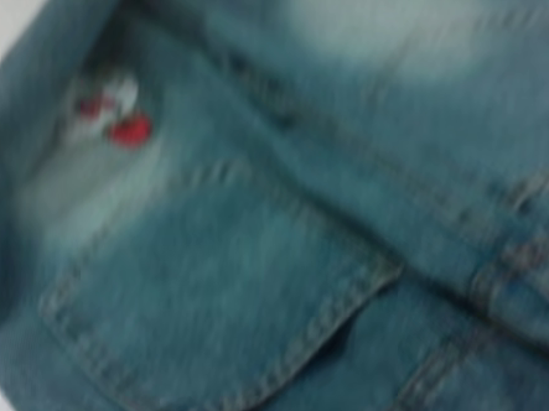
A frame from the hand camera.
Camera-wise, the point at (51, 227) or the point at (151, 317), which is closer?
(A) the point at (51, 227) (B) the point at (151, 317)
B

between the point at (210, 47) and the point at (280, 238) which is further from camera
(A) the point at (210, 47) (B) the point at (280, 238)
A

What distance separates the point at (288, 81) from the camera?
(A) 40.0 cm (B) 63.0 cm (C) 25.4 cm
A

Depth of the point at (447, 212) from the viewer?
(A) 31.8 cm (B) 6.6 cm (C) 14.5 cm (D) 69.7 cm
A

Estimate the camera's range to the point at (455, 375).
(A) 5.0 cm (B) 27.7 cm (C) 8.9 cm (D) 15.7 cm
B

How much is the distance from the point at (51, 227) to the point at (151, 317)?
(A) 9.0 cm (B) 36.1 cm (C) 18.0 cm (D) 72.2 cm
A

